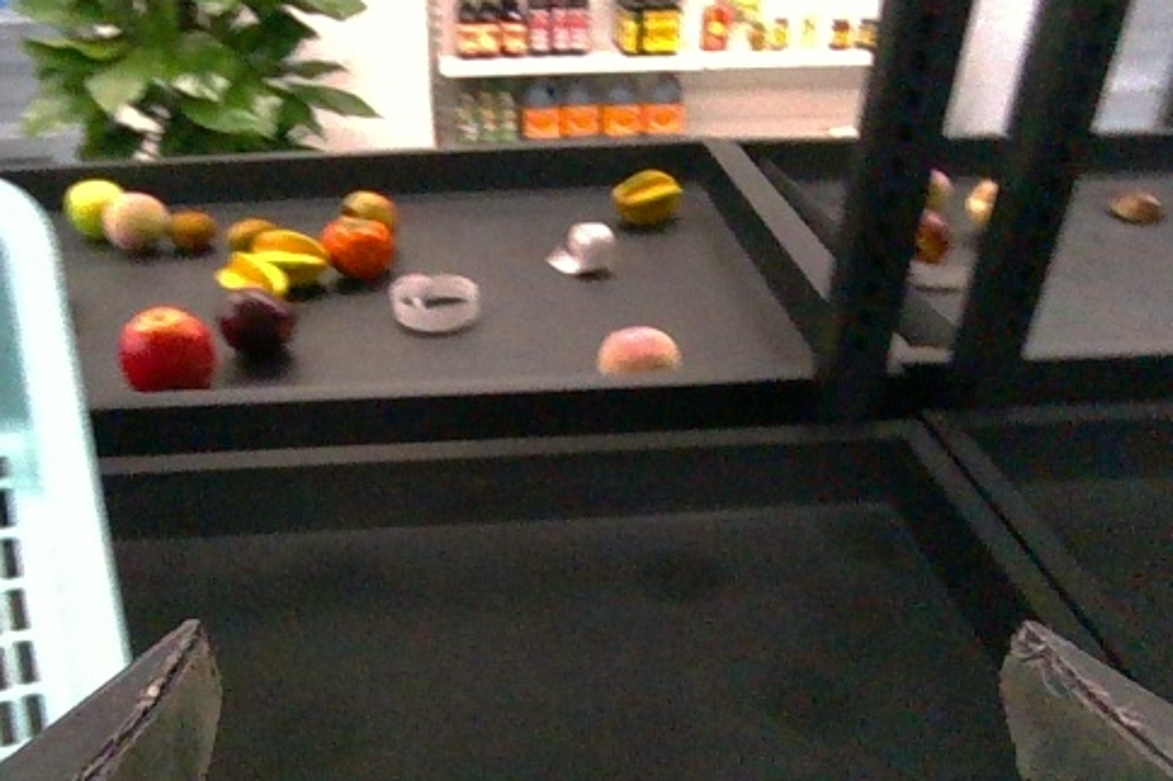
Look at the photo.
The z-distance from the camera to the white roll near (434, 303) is 114.8cm.
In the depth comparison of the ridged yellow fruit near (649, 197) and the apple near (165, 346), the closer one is the apple.
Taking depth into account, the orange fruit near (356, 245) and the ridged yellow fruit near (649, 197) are 41.4cm apart.
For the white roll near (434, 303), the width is 10.5cm.
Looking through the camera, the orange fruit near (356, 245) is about 121.3cm away.
